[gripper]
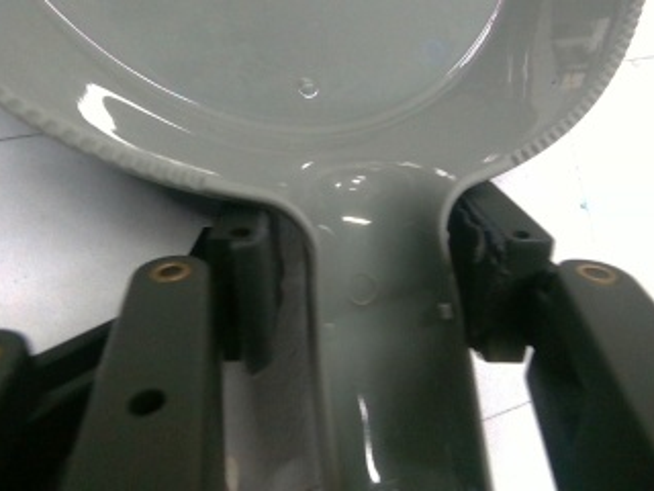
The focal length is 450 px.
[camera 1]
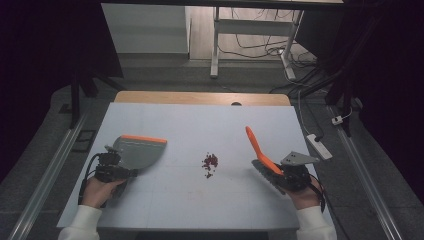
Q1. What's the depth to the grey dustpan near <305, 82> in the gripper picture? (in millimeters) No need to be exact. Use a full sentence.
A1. The camera's distance to the grey dustpan near <305, 82> in the gripper picture comes out to 108 millimetres.

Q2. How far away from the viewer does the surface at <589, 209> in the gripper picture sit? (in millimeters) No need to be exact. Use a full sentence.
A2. The camera depth at the surface at <589, 209> in the gripper picture is 133 millimetres.

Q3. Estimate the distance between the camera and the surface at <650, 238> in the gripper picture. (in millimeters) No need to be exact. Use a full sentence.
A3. The surface at <650, 238> in the gripper picture has a depth from the camera of 138 millimetres.

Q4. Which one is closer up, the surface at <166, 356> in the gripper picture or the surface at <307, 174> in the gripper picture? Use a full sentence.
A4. The nearer to the camera, of the surface at <166, 356> in the gripper picture and the surface at <307, 174> in the gripper picture, is the surface at <166, 356> in the gripper picture.

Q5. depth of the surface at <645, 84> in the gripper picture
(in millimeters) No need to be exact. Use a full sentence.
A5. The image puts the surface at <645, 84> in the gripper picture at a depth of 141 millimetres.

